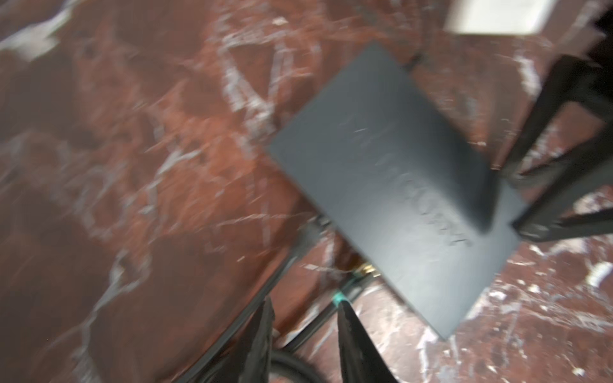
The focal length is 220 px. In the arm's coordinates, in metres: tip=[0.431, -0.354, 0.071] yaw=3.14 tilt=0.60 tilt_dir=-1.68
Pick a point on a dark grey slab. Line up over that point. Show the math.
Dark grey slab: at (412, 194)
Spot straight below the gripper: (297, 280)
Offset right in the picture ≈ 0.071 m
Offset up in the picture ≈ 0.054 m
Picture right, in the arm's axes = (cos(yaw), sin(yaw)) = (cos(3.14), sin(3.14)) = (-1.000, 0.002)
Picture up, in the arm's axes = (-sin(yaw), cos(yaw)) = (-0.002, -1.000)
Move = offset right × picture right + offset up × picture up = 0.071 × (-1.000, 0.002) + 0.054 × (-0.002, -1.000) = (-0.071, -0.054) m
Target = tip + move = (0.431, -0.354) + (-0.071, -0.054) = (0.360, -0.408) m
Distance to move = √((-0.071)² + (-0.054)²) = 0.089 m
Lined up before moving (within 0.02 m)? 0.089 ≥ 0.02, so no
